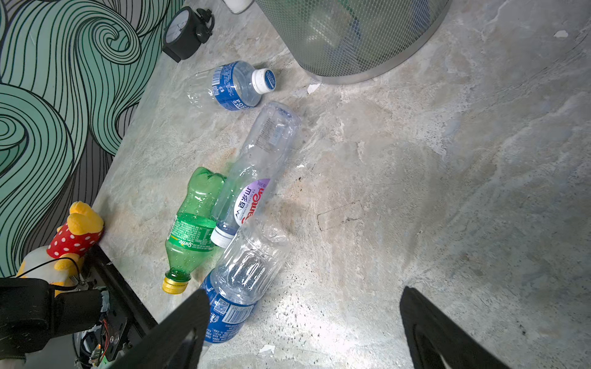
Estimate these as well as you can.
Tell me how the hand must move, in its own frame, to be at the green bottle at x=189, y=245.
left 5.6 inches; down 4.0 inches; forward 5.7 inches
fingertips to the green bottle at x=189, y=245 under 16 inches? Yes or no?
yes
